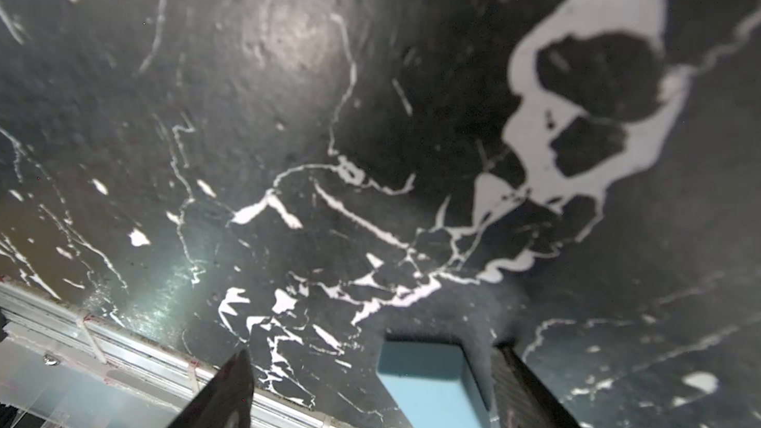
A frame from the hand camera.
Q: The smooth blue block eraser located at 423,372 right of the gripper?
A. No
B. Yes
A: B
